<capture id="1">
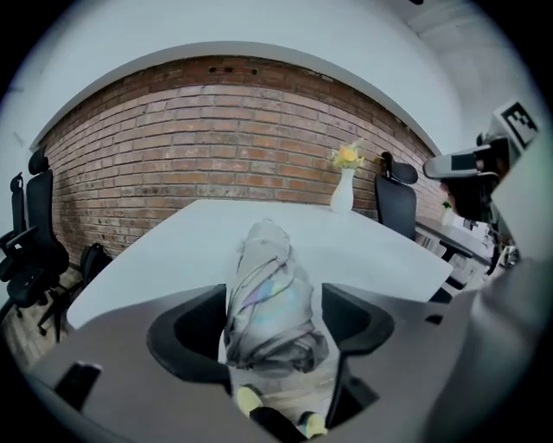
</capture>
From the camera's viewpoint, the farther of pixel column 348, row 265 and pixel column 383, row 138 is pixel column 383, row 138.
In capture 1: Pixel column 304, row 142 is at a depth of 0.574m.
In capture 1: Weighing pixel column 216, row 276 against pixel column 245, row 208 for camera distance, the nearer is pixel column 216, row 276.
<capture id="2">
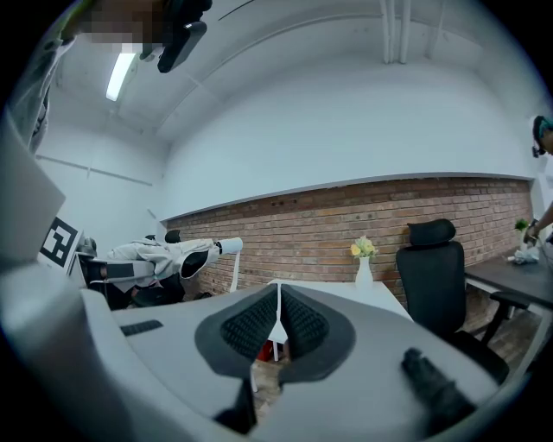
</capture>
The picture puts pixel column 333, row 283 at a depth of 0.844m.
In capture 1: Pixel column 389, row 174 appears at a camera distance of 0.587m.
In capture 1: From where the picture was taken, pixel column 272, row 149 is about 0.562m away.
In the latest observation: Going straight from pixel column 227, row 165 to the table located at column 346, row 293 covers 1.519m.
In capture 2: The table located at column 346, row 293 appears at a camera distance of 0.654m.
